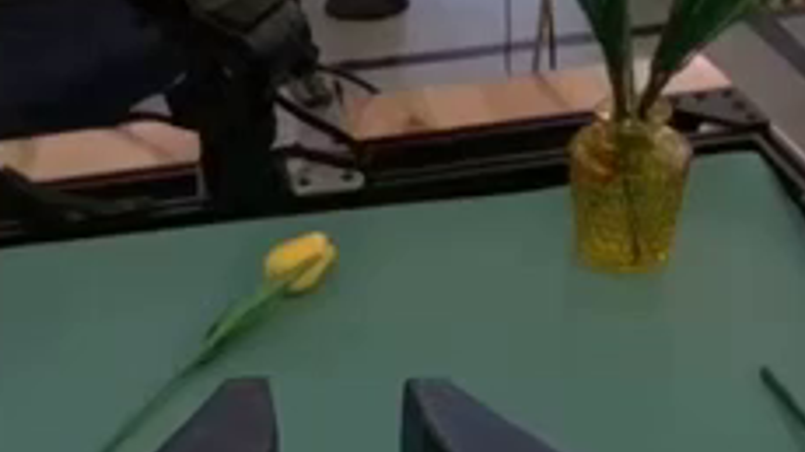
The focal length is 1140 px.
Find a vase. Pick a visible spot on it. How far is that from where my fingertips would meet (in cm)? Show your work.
Where the fingertips would meet: at (348, 422), depth ≈ 10.9 cm
Vase: at (628, 152), depth ≈ 69.1 cm
Ahead = object depth − fingertip depth = 69.1 − 10.9 = 58.2 cm
Right of the fingertips ≈ 22.7 cm
Down from the fingertips ≈ -6.5 cm
Total distance = √(ahead² + right² + down²) = √(58.2² + 22.7² + (-6.5)²) = 62.8 cm
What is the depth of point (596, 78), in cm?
92.2
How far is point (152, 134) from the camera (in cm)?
93.9
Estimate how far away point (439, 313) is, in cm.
69.8
